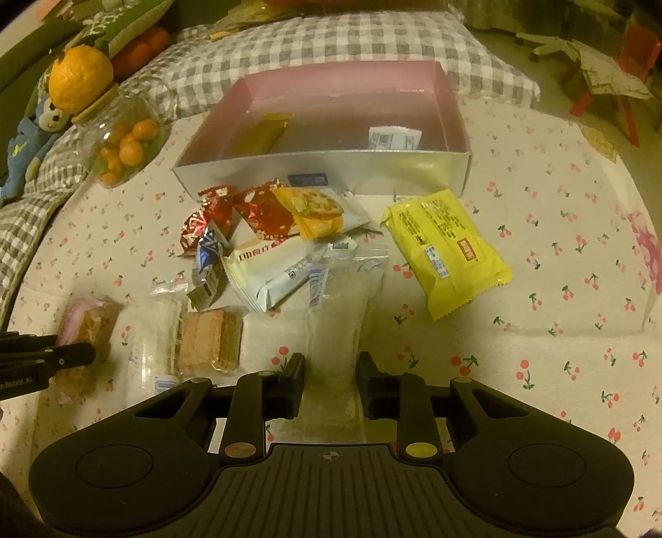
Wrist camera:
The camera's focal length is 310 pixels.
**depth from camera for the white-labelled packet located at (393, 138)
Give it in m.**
0.257 m

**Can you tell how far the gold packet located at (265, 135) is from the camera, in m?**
0.296 m

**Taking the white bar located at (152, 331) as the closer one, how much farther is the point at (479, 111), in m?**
0.091 m

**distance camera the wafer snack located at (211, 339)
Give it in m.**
0.181 m

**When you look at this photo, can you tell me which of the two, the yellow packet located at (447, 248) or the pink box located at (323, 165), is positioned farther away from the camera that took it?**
the pink box

